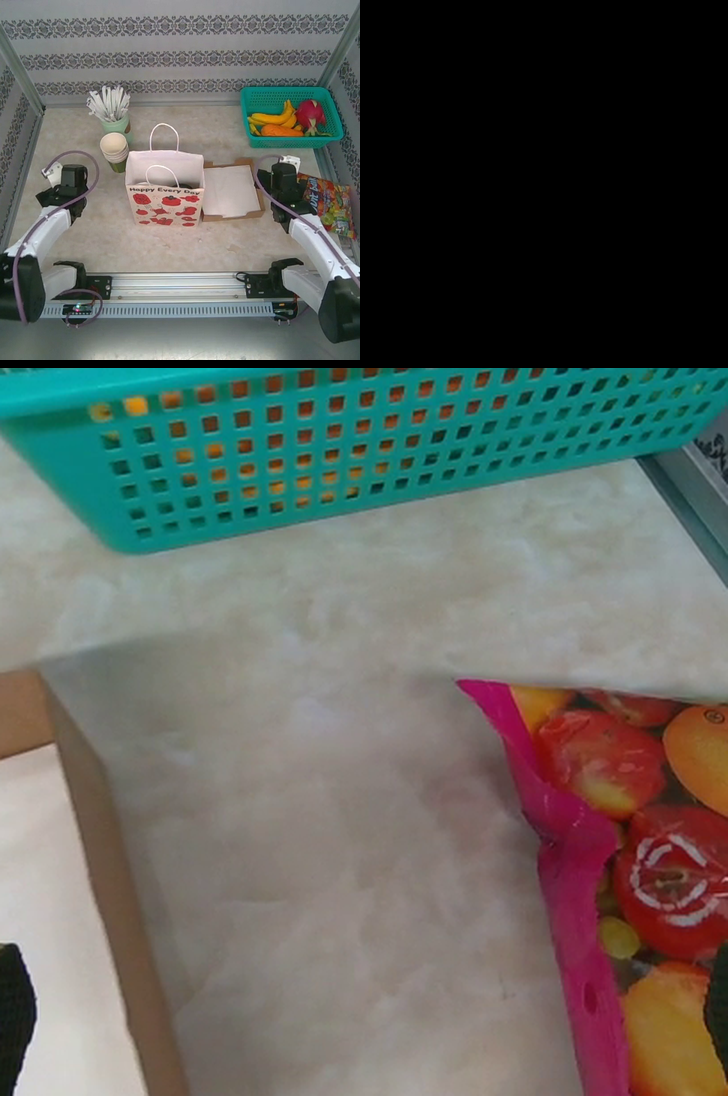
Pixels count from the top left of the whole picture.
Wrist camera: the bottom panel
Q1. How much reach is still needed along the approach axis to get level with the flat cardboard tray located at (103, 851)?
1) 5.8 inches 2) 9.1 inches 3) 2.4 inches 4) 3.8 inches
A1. 4)

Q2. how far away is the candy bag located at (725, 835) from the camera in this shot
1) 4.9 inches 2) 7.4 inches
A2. 2)

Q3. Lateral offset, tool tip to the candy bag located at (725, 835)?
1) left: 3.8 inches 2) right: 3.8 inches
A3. 2)

